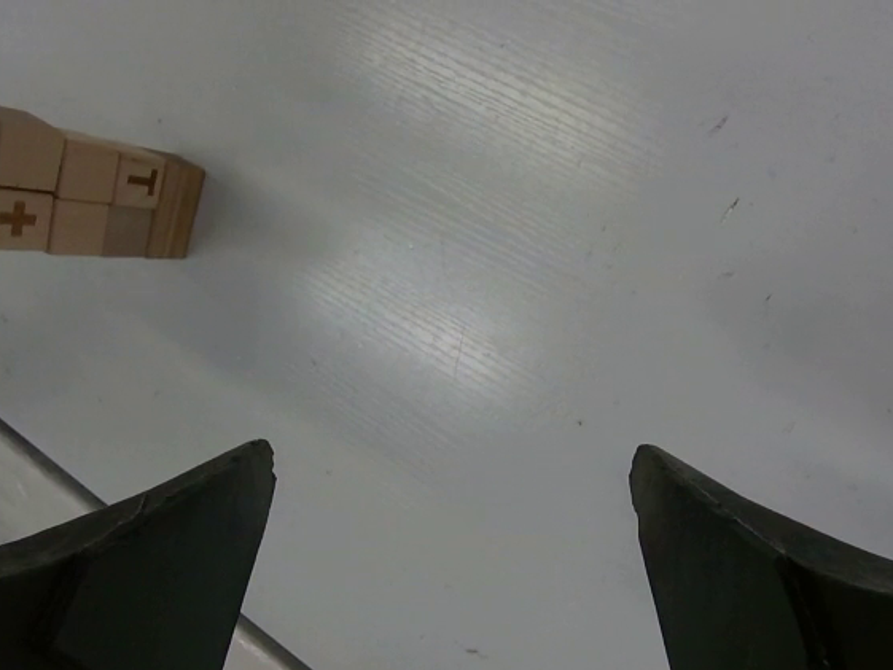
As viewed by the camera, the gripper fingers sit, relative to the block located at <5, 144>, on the right.
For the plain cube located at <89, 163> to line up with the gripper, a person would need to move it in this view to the right.
